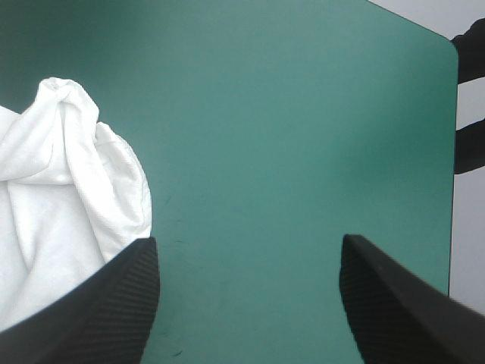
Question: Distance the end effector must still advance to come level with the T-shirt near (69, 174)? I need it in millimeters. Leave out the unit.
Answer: 238

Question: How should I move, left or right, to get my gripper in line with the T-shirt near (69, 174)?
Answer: left

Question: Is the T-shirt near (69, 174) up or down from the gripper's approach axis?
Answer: down

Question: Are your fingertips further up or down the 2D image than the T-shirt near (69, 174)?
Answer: down

